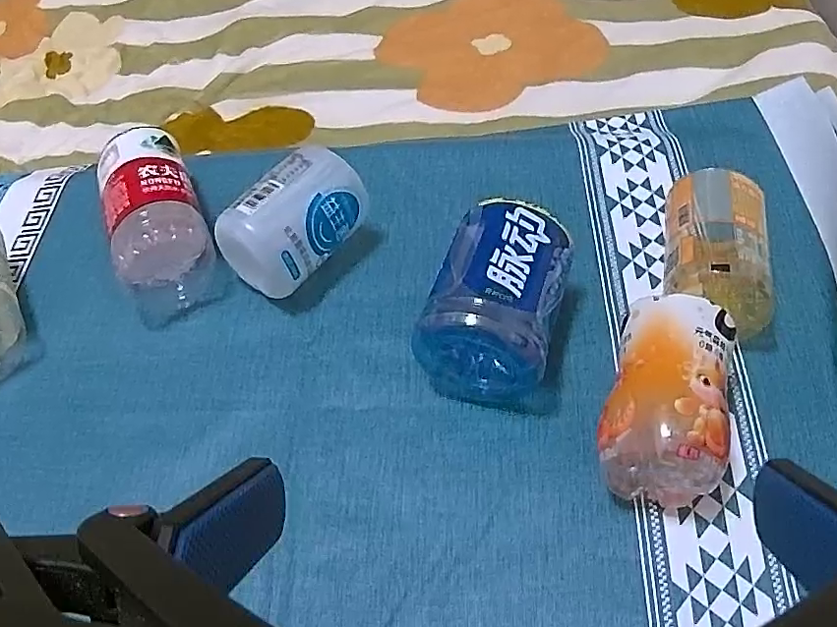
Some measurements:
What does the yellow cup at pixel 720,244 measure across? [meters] 0.055m
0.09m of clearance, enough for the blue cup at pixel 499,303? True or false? true
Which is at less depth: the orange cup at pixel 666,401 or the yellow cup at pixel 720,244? the orange cup
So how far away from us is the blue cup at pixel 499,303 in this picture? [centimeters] 33.5cm
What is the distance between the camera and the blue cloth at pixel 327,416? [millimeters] 366mm
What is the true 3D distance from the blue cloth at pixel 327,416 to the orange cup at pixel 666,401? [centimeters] 17.3cm
